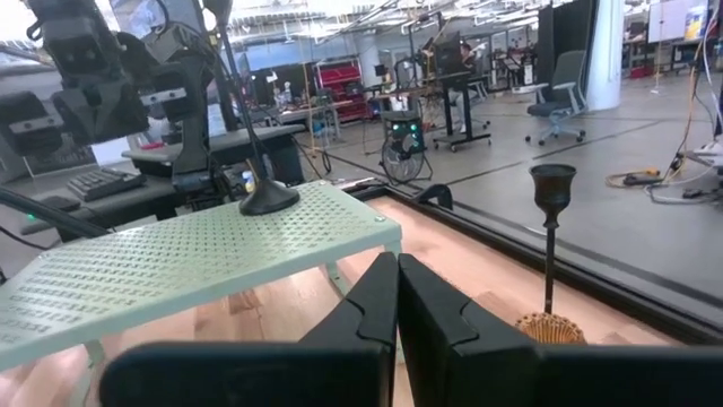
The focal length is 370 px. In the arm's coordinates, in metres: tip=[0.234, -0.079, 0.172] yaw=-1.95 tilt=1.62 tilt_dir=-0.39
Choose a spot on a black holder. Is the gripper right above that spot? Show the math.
Black holder: pixel (554, 175)
Where the gripper would land: below the picture
Offset right in the picture ≈ 0.122 m
Offset up in the picture ≈ 0.154 m
Picture right, in the arm's axes = (cos(yaw), sin(yaw)) = (cos(-1.95), sin(-1.95)) = (-0.370, -0.929)
Picture up, in the arm's axes = (-sin(yaw), cos(yaw)) = (0.929, -0.370)
Move = offset right × picture right + offset up × picture up = 0.122 × (-0.370, -0.929) + 0.154 × (0.929, -0.370) = (0.098, -0.170) m
New position = tip + move = (0.234, -0.079) + (0.098, -0.170) = (0.332, -0.249) m
Length of the move = √(0.098² + (-0.170)²) = 0.196 m
Lined up (within 0.02 m)? 0.196 ≥ 0.02, so no
